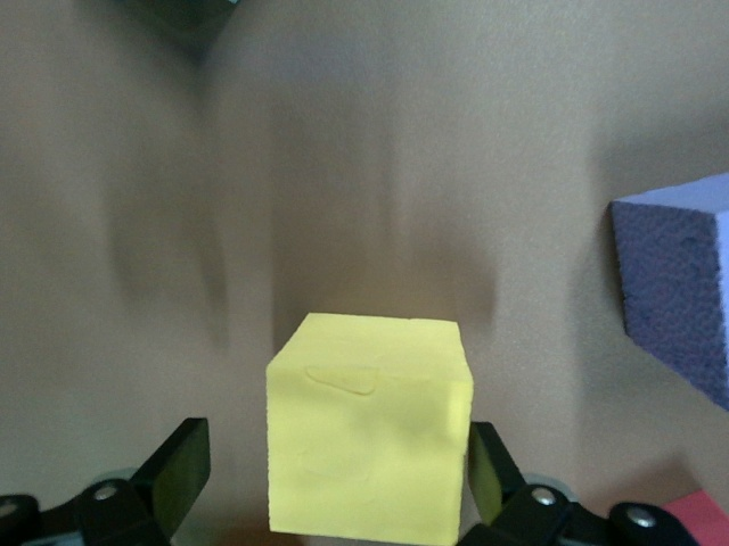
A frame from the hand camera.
Query: What is the current distance between the fingertips and the purple block located at (685, 286)? Reply in plain English.
Result: Distance from the fingertips to the purple block located at (685, 286): 126 millimetres.
Query: What's the left-right and up-down distance between where the gripper is pointing and the yellow block located at (371, 425)? Use a full sentence.
Result: In its own frame, the gripper should go toward the yellow block located at (371, 425) by 12 millimetres to the right and 19 millimetres up.
